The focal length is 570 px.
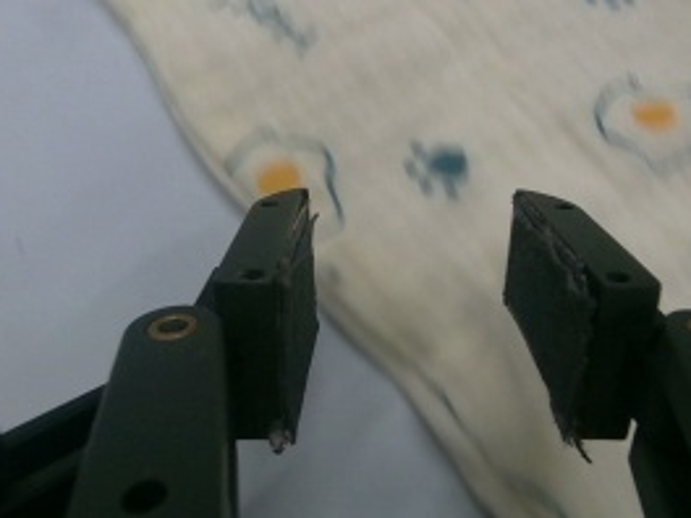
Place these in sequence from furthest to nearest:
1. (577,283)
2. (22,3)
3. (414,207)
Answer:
(22,3) → (414,207) → (577,283)

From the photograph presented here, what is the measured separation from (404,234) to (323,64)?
5.4 cm

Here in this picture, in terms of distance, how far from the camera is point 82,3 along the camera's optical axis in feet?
0.513

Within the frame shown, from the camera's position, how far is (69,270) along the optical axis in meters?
0.125

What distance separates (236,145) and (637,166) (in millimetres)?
99

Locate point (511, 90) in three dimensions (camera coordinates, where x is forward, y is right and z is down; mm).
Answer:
(147, 44, -45)

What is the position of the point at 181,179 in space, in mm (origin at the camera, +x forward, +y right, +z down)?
(134, -38, -19)

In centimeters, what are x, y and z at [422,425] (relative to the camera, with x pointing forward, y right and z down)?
(11.2, 1.5, 3.3)

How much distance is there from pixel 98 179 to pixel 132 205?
0.011m

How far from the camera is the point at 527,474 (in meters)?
0.106

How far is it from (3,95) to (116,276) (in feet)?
0.196

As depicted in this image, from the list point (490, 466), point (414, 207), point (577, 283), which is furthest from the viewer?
point (414, 207)

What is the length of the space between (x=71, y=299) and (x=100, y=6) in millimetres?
85

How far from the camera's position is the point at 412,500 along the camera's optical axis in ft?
0.349

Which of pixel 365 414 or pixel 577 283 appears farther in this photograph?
pixel 365 414

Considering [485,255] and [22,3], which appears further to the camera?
[22,3]

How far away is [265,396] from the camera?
0.258ft

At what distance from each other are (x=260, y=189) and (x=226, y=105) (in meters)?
0.027

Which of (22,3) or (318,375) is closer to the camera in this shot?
(318,375)

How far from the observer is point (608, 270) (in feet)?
0.242

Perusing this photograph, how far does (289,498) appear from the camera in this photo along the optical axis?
0.350 feet

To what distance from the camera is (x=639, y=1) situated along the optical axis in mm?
162

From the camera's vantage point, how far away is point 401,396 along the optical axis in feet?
0.375
